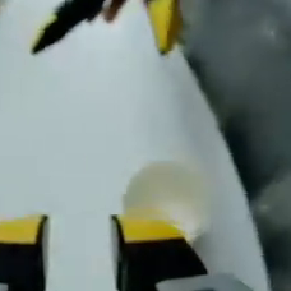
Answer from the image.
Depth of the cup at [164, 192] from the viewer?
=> Maybe 22.1cm.
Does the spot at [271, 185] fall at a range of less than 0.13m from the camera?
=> No.
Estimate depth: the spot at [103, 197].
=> Approximately 33.2cm.
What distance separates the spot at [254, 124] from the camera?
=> Roughly 32.4cm from the viewpoint.
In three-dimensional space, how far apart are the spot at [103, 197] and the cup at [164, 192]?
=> Approximately 13.2cm.
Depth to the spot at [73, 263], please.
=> Somewhere near 29.4cm.
